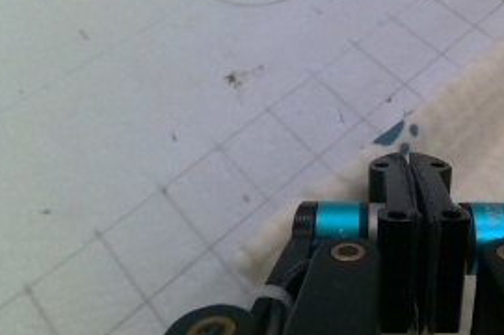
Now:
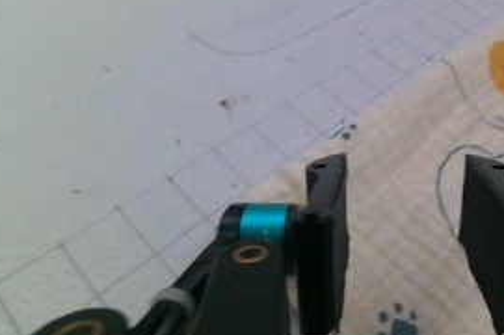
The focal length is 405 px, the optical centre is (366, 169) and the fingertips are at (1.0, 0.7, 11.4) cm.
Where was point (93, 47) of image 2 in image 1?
[66, 5]
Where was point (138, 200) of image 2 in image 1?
[124, 222]
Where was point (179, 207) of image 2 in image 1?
[176, 232]
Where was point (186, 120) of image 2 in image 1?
[184, 104]
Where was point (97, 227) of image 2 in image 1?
[73, 263]
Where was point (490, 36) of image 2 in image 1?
out of view
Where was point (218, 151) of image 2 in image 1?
[225, 149]
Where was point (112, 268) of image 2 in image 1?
[91, 323]
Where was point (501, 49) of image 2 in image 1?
out of view
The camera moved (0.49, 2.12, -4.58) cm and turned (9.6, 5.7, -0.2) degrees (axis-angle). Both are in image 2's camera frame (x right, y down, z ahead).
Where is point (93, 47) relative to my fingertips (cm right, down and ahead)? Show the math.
In image 1: (66, 5)
Lens distortion: small
Without the rotation = (66, 5) rotated by (-9.6, -5.7, 0.2) degrees = (18, 69)
Disparity in x = 18 − 93 = -75 px
Pixels from centre = 18 − 366 = -348 px
Depth = (focal length × move right − pixels from centre × move ahead) ÷ disparity = (405 × 0.49 − (-348) × (-4.58)) ÷ (-75) = (198.45 − 1593.84) ÷ (-75) = -1395.39 ÷ (-75) = 18.6 cm
Right of the camera = (x − centre x) × depth ÷ focal length = (93 − 366) × 18.6 ÷ 405 = -12.5 cm
Down from the camera = (y − centre y) × depth ÷ focal length = (47 − 169) × 18.6 ÷ 405 = -5.6 cm
Offset = (right, down, depth) − fingertips = (-12.5, -5.6, 18.6) − (1.0, 0.7, 11.4) = (-13.5, -6.3, 7.2) cm
Between the fingers? no
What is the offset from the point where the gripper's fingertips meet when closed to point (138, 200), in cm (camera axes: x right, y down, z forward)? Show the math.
In image 1: (124, 222)
Lens distortion: small
Without the rotation = (124, 222) rotated by (-9.6, -5.7, 0.2) degrees = (54, 299)
Disparity in y = 299 − 200 = 99 px
Pixels from centre = 299 − 169 = 130 px
Depth = (focal length × move down − pixels from centre × move ahead) ÷ disparity = (405 × 2.12 − 130 × (-4.58)) ÷ 99 = (858.6 − (-595.4)) ÷ 99 = 1454 ÷ 99 = 14.7 cm
Right of the camera = (x − centre x) × depth ÷ focal length = (138 − 366) × 14.7 ÷ 405 = -8.3 cm
Down from the camera = (y − centre y) × depth ÷ focal length = (200 − 169) × 14.7 ÷ 405 = 1.1 cm
Offset = (right, down, depth) − fingertips = (-8.3, 1.1, 14.7) − (1.0, 0.7, 11.4) = (-9.3, 0.4, 3.3) cm
Between the fingers? no
